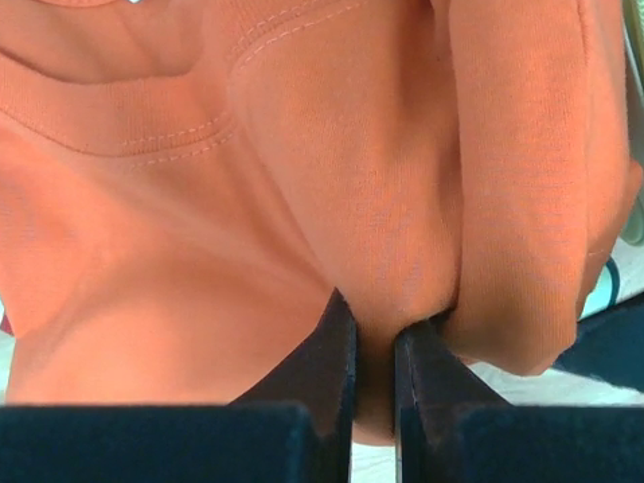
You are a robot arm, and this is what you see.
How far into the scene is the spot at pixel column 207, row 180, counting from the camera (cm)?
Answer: 17.7 cm from the camera.
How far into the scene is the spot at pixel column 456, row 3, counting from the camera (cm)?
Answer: 11.7 cm from the camera.
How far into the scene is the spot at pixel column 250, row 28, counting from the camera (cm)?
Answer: 15.1 cm from the camera.
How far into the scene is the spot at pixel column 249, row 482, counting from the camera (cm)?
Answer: 3.3 cm from the camera.
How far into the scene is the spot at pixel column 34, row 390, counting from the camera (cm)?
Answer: 20.7 cm from the camera.
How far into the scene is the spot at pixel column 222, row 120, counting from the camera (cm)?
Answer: 17.3 cm from the camera.
